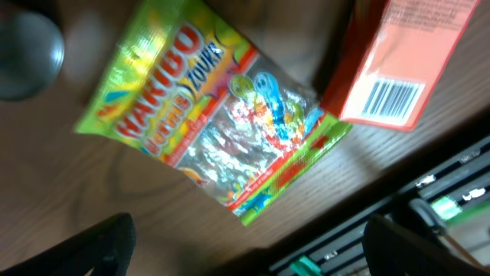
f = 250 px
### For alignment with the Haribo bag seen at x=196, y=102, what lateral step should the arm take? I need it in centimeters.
Left by 3.9 cm

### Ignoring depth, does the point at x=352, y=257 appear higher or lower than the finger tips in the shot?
Lower

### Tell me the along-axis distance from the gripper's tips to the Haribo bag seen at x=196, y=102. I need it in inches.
Roughly 4.7 in

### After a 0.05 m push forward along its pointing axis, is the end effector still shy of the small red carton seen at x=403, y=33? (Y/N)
Y

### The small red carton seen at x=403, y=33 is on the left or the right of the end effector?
Right

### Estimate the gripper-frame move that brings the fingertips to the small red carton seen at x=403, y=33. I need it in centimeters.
Right by 9.2 cm; up by 6.4 cm; forward by 8.5 cm

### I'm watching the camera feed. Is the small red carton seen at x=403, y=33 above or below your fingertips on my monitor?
Above

